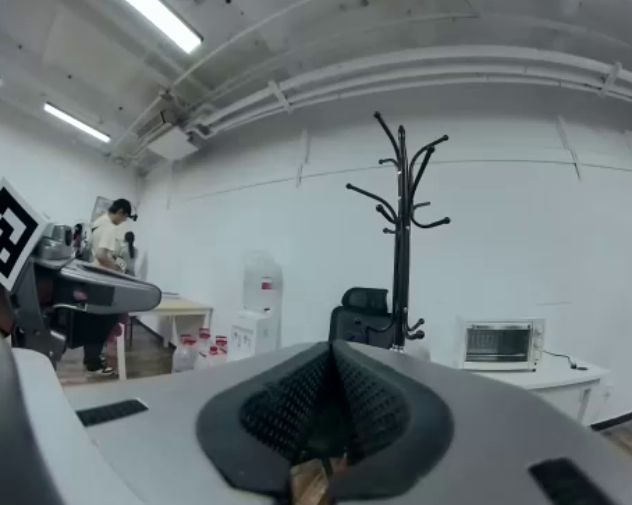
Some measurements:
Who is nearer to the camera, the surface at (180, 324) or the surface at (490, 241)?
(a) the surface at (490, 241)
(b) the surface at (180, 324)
a
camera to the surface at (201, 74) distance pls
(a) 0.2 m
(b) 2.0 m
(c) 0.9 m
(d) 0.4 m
b
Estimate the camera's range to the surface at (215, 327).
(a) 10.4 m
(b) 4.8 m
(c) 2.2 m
c
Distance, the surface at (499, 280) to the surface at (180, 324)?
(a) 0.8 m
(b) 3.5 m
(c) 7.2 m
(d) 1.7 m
b
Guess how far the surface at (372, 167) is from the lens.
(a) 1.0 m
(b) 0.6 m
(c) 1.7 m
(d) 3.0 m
c
